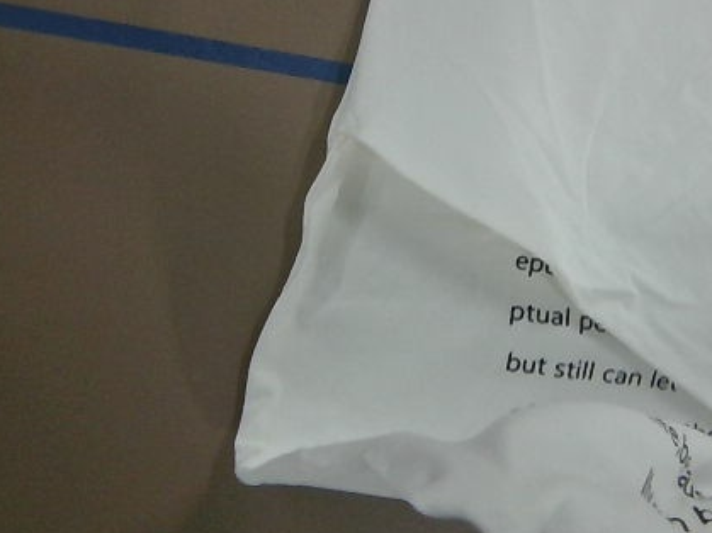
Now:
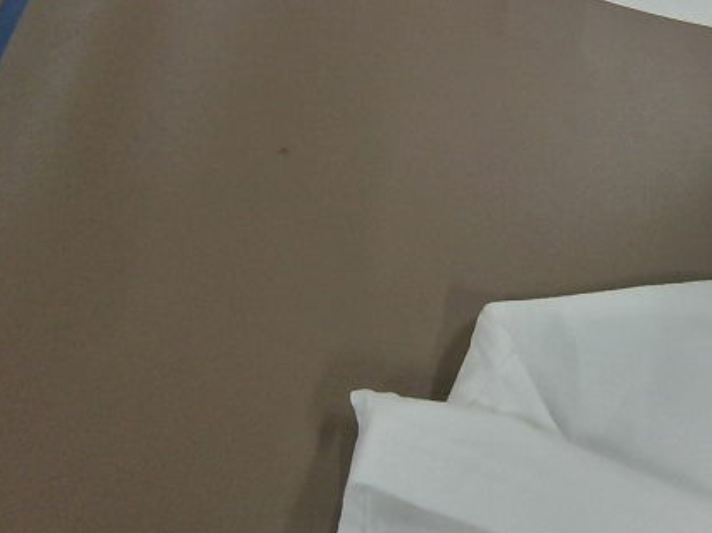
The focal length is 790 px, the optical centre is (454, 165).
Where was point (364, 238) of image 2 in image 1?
out of view
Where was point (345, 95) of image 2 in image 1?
out of view
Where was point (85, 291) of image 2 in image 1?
out of view
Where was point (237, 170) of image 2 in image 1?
out of view
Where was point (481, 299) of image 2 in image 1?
out of view
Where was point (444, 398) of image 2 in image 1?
out of view
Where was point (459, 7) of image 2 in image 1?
out of view
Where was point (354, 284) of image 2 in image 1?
out of view
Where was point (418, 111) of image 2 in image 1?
out of view
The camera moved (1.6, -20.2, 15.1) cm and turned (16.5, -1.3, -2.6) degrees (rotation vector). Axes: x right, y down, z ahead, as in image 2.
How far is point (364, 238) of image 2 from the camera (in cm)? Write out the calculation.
Match in image 1: out of view, so can't triangulate
Depth by eye ≈ 31.3 cm
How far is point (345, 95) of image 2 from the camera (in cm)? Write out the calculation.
Match in image 1: out of view, so can't triangulate
Depth by eye ≈ 33.6 cm
